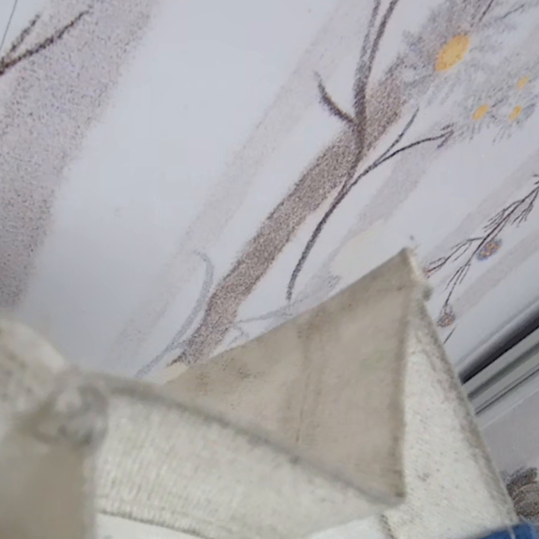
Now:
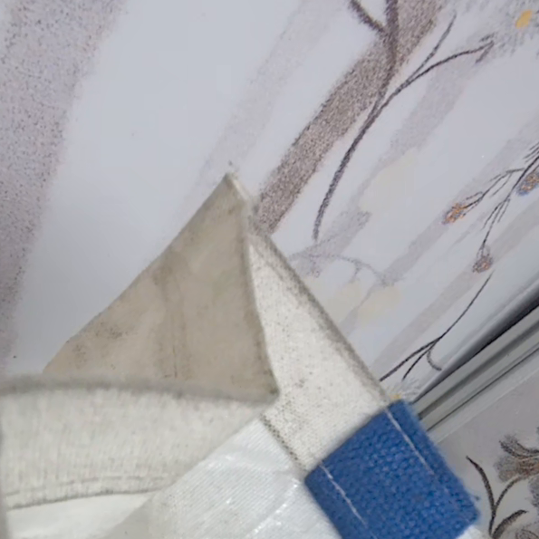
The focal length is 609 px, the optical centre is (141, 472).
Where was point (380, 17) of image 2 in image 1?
[349, 110]
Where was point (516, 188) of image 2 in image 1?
[476, 254]
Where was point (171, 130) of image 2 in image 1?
[153, 206]
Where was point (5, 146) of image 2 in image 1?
out of view
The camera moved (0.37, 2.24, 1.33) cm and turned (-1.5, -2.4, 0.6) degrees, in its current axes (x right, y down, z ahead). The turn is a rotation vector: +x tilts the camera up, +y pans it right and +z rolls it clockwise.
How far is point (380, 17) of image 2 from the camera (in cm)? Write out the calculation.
In image 1: (349, 110)
Lens distortion: small, but non-square pixels can throw off triangulation
Depth ≈ 32.4 cm
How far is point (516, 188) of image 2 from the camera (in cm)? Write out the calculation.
In image 1: (476, 254)
Lens distortion: small, but non-square pixels can throw off triangulation
Depth ≈ 48.6 cm
